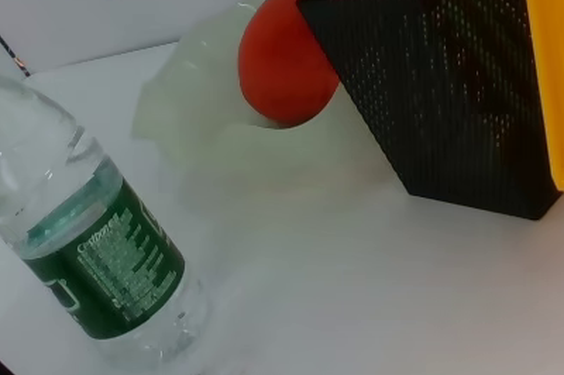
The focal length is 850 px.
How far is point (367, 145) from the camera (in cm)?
43.3
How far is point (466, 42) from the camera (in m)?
0.30
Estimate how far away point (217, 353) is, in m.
0.38
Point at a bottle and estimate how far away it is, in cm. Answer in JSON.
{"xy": [44, 181], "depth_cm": 35.8}
